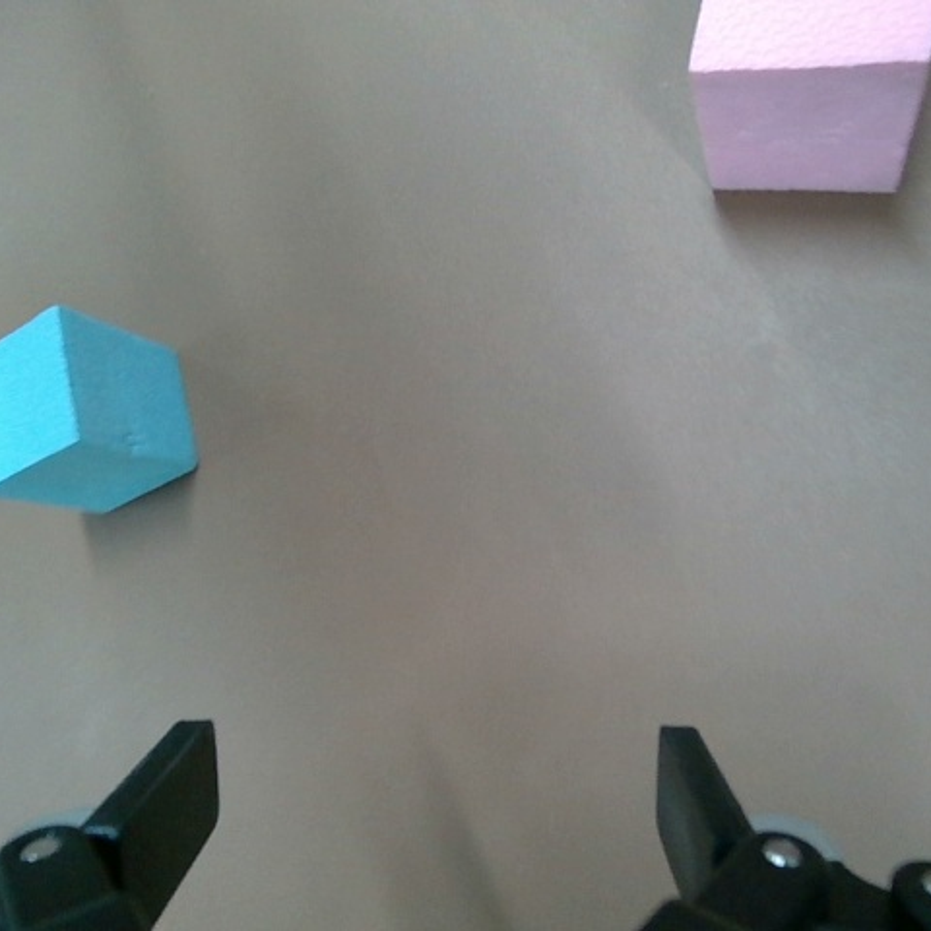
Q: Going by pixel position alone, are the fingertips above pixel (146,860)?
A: Yes.
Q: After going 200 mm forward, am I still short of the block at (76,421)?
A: No.
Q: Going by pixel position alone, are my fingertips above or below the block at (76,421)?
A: Below.
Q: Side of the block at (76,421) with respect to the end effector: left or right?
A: left
